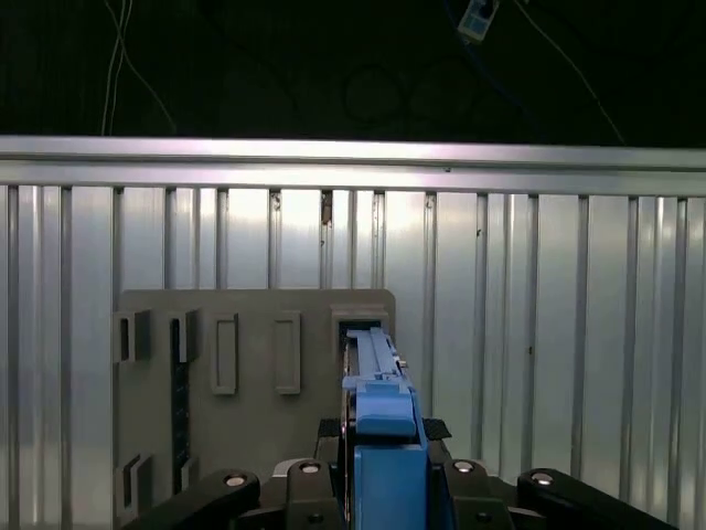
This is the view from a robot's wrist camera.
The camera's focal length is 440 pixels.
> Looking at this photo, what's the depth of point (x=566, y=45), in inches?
46.3 inches
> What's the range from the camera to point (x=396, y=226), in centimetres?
33.9 centimetres
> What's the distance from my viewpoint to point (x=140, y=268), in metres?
0.335 metres
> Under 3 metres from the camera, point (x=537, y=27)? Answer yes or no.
yes
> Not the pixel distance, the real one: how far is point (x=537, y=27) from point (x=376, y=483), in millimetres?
1366 millimetres
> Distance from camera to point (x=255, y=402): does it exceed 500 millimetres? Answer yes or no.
no
